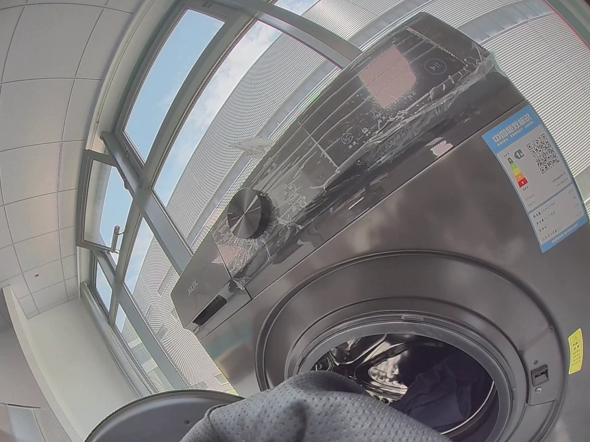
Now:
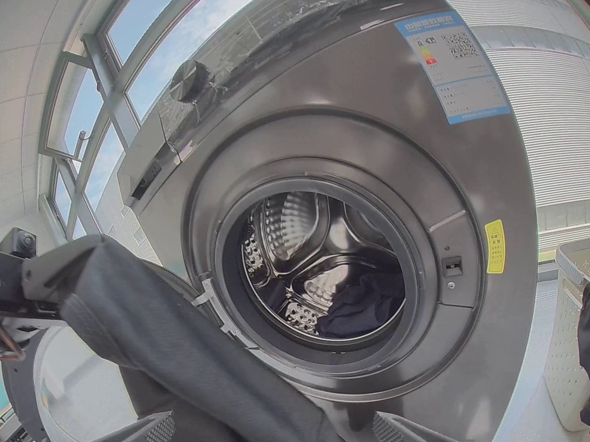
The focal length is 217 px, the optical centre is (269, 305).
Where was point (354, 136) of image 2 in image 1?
[449, 275]
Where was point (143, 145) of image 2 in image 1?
[202, 274]
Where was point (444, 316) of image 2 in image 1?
[531, 412]
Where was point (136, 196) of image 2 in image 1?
[198, 323]
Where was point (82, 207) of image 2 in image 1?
[123, 294]
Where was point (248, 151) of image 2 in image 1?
[330, 292]
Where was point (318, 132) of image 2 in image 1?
[410, 274]
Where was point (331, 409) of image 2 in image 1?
out of view
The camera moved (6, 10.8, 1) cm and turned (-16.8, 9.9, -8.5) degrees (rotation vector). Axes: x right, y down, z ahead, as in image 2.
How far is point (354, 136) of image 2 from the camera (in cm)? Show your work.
Same point in image 1: (449, 275)
Lens distortion: too large to triangulate
Depth by eye ≈ 16.7 cm
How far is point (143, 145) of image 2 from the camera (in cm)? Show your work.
Same point in image 1: (202, 274)
Lens distortion: too large to triangulate
Depth by eye ≈ 27.7 cm
